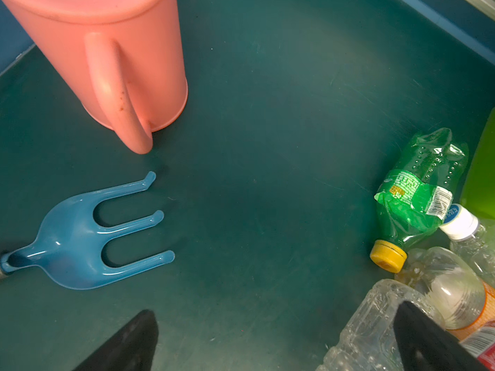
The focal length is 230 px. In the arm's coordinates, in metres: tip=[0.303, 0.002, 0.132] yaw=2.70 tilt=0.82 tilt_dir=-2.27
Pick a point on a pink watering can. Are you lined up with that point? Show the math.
Pink watering can: pixel (91, 2)
Going straight down, the gripper lands at: (231, 291)
Gap right in the picture ≈ -0.091 m
Gap up in the picture ≈ 0.135 m
Picture right, in the arm's axes = (cos(yaw), sin(yaw)) = (cos(2.70), sin(2.70)) = (-0.904, 0.427)
Picture up, in the arm's axes = (-sin(yaw), cos(yaw)) = (-0.427, -0.904)
Move = gap right * picture right + gap up * picture up = -0.091 * (-0.904, 0.427) + 0.135 * (-0.427, -0.904) = (0.025, -0.161) m
New position = tip + move = (0.303, 0.002) + (0.025, -0.161) = (0.328, -0.159) m
Length of the move = sqrt(0.025^2 + (-0.161)^2) = 0.163 m
Lined up (within 0.02 m)? 0.163 >= 0.02, so no
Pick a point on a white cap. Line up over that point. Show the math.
White cap: pixel (462, 223)
Going straight down, the gripper lands at: (231, 291)
Gap right in the picture ≈ 0.223 m
Gap up in the picture ≈ 0.057 m
Picture right, in the arm's axes = (cos(yaw), sin(yaw)) = (cos(2.70), sin(2.70)) = (-0.904, 0.427)
Picture up, in the arm's axes = (-sin(yaw), cos(yaw)) = (-0.427, -0.904)
Move = gap right * picture right + gap up * picture up = 0.223 * (-0.904, 0.427) + 0.057 * (-0.427, -0.904) = (-0.226, 0.044) m
New position = tip + move = (0.303, 0.002) + (-0.226, 0.044) = (0.077, 0.046) m
Length of the move = sqrt((-0.226)^2 + 0.044^2) = 0.230 m
Lined up before the move (within 0.02 m)? 0.230 >= 0.02, so no
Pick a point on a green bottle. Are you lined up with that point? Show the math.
Green bottle: pixel (413, 197)
Going straight down, the gripper lands at: (231, 291)
Gap right in the picture ≈ 0.177 m
Gap up in the picture ≈ 0.082 m
Picture right, in the arm's axes = (cos(yaw), sin(yaw)) = (cos(2.70), sin(2.70)) = (-0.904, 0.427)
Picture up, in the arm's axes = (-sin(yaw), cos(yaw)) = (-0.427, -0.904)
Move = gap right * picture right + gap up * picture up = 0.177 * (-0.904, 0.427) + 0.082 * (-0.427, -0.904) = (-0.195, 0.001) m
New position = tip + move = (0.303, 0.002) + (-0.195, 0.001) = (0.108, 0.003) m
Length of the move = sqrt((-0.195)^2 + 0.001^2) = 0.195 m
Lined up (within 0.02 m)? 0.195 >= 0.02, so no
